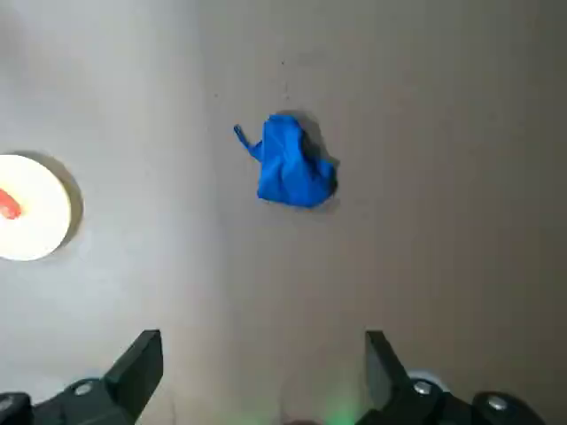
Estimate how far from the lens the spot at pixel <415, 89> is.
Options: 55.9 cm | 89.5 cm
55.9 cm
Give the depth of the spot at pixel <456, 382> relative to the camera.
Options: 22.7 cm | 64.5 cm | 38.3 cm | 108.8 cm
64.5 cm
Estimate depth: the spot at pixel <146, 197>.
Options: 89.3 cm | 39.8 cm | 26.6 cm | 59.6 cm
59.6 cm
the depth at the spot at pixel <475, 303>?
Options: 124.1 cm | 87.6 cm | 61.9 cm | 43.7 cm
61.9 cm
